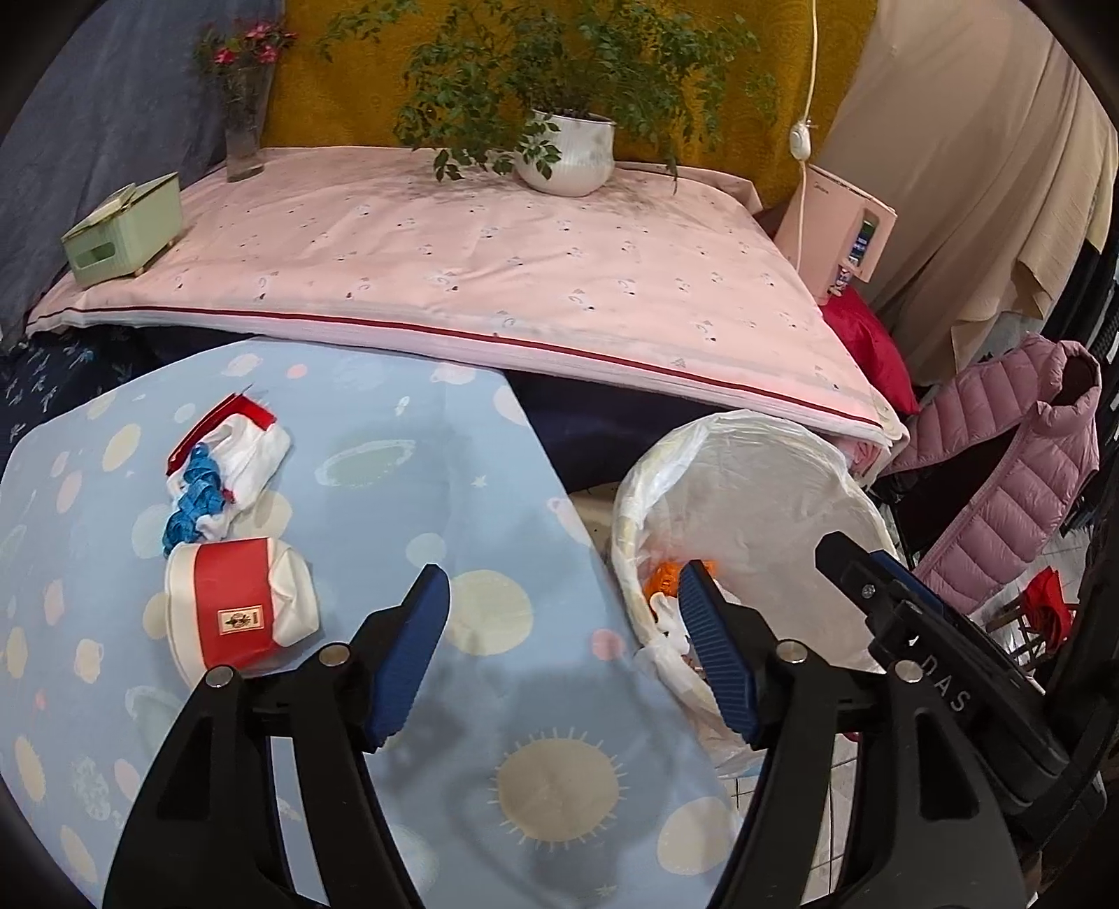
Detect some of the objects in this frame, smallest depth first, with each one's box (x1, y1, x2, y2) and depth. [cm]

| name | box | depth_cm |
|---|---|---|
| red and white cup | [165, 538, 319, 688] | 16.9 |
| white trash bin | [611, 410, 896, 778] | 38.3 |
| white flower pot | [515, 115, 615, 197] | 52.1 |

